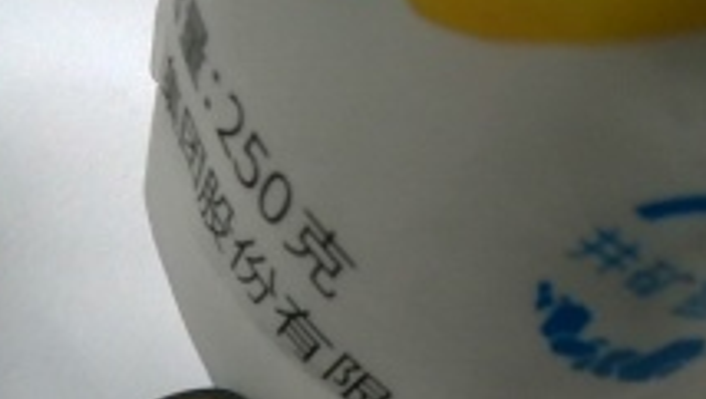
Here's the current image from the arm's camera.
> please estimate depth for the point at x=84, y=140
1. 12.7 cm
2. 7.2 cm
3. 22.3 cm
3
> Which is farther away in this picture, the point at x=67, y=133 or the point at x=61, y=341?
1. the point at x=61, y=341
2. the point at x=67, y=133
2
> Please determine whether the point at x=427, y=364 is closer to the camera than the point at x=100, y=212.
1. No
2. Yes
2
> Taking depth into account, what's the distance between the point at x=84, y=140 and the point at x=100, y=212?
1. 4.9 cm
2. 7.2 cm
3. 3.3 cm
3
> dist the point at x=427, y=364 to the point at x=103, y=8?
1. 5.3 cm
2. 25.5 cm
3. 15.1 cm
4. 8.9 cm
2
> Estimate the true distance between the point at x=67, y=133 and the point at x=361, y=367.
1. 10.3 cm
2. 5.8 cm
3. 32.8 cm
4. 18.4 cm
4
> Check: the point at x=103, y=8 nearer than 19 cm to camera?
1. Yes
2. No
2
